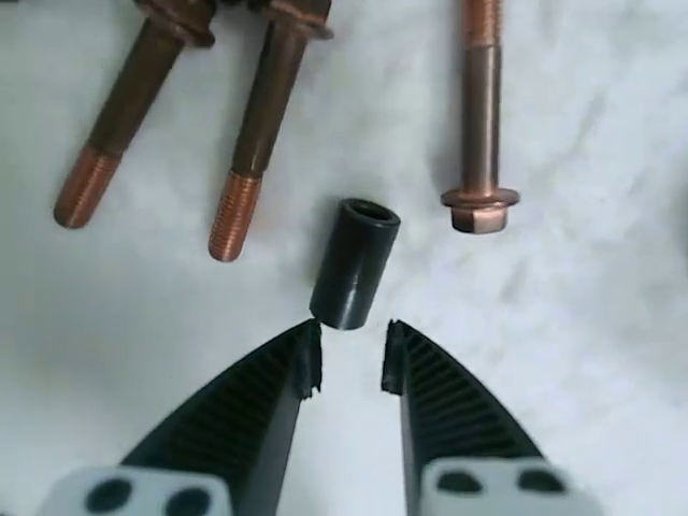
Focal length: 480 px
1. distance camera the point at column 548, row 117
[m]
The z-distance from the camera to the point at column 548, row 117 is 0.126 metres.
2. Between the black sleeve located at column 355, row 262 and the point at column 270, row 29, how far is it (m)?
The point at column 270, row 29 and the black sleeve located at column 355, row 262 sit about 0.060 metres from each other.
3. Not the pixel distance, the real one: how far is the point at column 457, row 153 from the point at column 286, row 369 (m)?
The real-world distance between the point at column 457, row 153 and the point at column 286, row 369 is approximately 0.072 metres.
